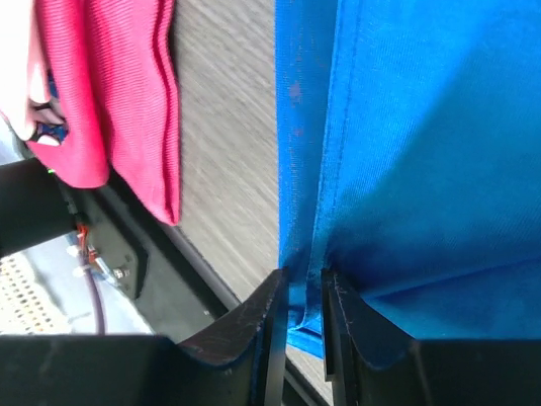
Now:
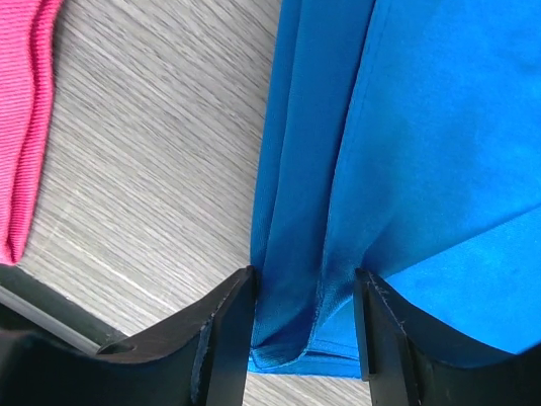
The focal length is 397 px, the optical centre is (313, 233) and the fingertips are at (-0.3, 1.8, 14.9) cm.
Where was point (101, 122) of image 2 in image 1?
[204, 111]
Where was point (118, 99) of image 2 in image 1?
[210, 91]
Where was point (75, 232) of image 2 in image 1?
[201, 203]
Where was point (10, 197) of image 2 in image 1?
[162, 173]
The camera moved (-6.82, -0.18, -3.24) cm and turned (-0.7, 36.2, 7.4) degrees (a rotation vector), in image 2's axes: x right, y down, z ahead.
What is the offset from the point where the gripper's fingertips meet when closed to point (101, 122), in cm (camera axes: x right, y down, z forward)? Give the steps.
In image 1: (204, 111)
Lens distortion: small
Corrected for the turn = (204, 111) rotated by (0.7, -36.2, -7.4) degrees = (-219, 80)
Disparity in x = -219 - 101 = -320 px
Pixels from centre = -219 - 313 = -532 px
Depth = (focal length * move right - pixels from centre * move ahead) / disparity = (397 * (-6.82) - (-532) * (-3.24)) / (-320) = (-2707.54 - 1723.68) / (-320) = -4431.22 / (-320) = 13.8 cm
Right of the camera = (x - centre x) * depth / focal length = (101 - 313) * 13.8 / 397 = -7.4 cm
Down from the camera = (y - centre y) * depth / focal length = (122 - 233) * 13.8 / 397 = -3.9 cm
From the fingertips = (right, down, depth) - fingertips = (-7.4, -3.9, 13.8) - (-0.3, 1.8, 14.9) = (-7.1, -5.7, -1.1) cm
If I closed now, would that point be between the fingertips? no
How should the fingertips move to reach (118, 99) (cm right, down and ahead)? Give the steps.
In image 1: (210, 91)
Lens distortion: small
Corrected for the turn = (210, 91) rotated by (0.7, -36.2, -7.4) degrees = (-210, 49)
Disparity in x = -210 - 118 = -328 px
Pixels from centre = -210 - 313 = -523 px
Depth = (focal length * move right - pixels from centre * move ahead) / disparity = (397 * (-6.82) - (-523) * (-3.24)) / (-328) = (-2707.54 - 1694.52) / (-328) = -4402.06 / (-328) = 13.4 cm
Right of the camera = (x - centre x) * depth / focal length = (118 - 313) * 13.4 / 397 = -6.6 cm
Down from the camera = (y - centre y) * depth / focal length = (99 - 233) * 13.4 / 397 = -4.5 cm
From the fingertips = (right, down, depth) - fingertips = (-6.6, -4.5, 13.4) - (-0.3, 1.8, 14.9) = (-6.3, -6.3, -1.5) cm
If I closed now, would that point be between the fingertips? no
